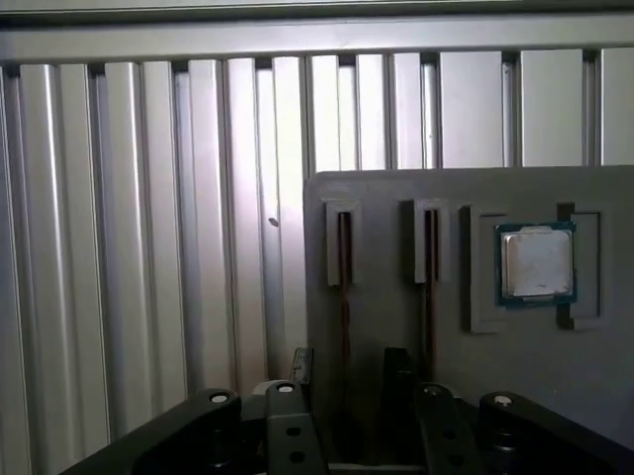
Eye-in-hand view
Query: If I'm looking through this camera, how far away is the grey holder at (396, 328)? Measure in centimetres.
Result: about 18.5 cm
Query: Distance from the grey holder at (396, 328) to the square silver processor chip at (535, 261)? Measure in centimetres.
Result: about 6.9 cm
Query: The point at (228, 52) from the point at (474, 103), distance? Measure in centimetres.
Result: about 12.0 cm
